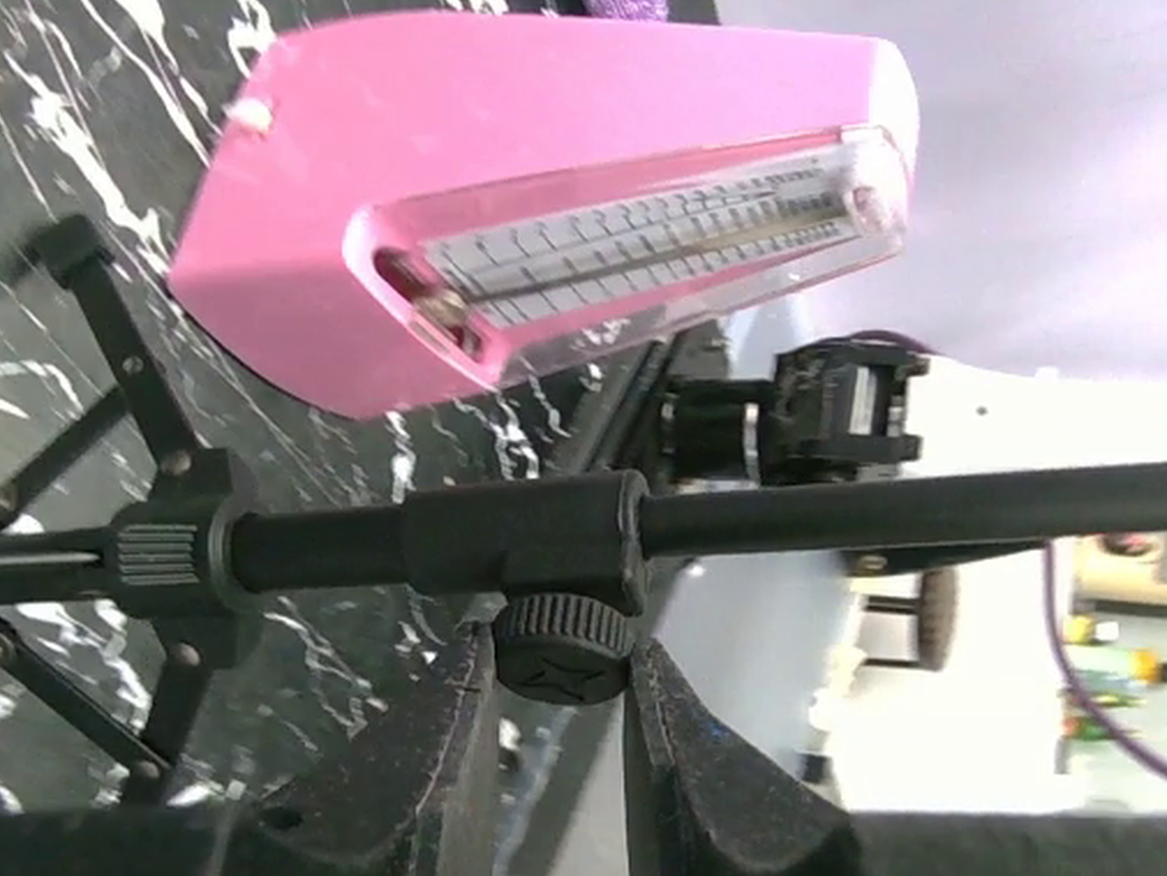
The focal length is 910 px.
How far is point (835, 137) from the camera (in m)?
0.205
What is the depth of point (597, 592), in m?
0.140
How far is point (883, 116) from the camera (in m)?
0.205
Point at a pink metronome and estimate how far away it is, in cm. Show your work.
Pixel: (449, 206)
Edges: (177, 255), (915, 101)
Size in the image = sqrt((915 - 177)^2 + (255 - 101)^2) = 754 px
Physical size ≈ 20.6 cm
Distance = focal length * physical size / size in the image = 910 * 20.6 / 754 = 24.9 cm
